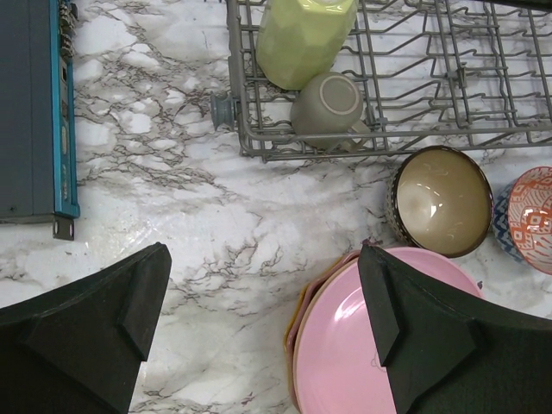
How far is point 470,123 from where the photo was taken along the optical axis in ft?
1.35

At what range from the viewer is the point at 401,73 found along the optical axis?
1.343 feet

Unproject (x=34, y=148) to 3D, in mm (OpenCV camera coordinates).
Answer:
(-201, -51, 275)

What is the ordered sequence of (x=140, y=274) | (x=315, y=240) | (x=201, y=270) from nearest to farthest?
(x=140, y=274), (x=201, y=270), (x=315, y=240)

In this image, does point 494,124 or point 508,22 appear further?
point 508,22

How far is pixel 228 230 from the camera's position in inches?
13.44

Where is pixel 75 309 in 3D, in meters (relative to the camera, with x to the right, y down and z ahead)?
(-0.049, 0.024, 0.081)

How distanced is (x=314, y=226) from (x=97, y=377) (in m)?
0.28

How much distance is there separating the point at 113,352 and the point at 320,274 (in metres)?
0.27

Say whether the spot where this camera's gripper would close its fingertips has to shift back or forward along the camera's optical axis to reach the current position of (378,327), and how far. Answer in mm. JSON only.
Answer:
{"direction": "back", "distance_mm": 21}

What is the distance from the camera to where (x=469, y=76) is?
0.43 m

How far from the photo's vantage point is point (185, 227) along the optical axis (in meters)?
0.33

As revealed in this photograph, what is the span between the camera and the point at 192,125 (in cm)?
34.8

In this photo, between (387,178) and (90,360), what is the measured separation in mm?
355

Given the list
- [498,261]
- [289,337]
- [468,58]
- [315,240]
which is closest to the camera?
[289,337]

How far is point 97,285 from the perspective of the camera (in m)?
0.10

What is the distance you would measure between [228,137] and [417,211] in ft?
0.73

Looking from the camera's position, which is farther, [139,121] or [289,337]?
[139,121]

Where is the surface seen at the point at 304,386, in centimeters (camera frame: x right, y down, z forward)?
(2.0, 14.2, 27.2)

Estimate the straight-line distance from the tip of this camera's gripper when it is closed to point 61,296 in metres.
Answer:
0.08

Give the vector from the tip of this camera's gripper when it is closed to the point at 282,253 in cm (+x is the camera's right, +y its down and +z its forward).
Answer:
(1.0, 2.4, 20.1)

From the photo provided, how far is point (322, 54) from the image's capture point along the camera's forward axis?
0.31m

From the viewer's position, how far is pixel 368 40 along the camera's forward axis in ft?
1.32

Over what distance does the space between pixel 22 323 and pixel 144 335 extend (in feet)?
0.20

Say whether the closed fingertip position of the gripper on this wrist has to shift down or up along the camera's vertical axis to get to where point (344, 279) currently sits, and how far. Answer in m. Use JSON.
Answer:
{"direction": "down", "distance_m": 0.040}

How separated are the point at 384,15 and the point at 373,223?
26.1 centimetres
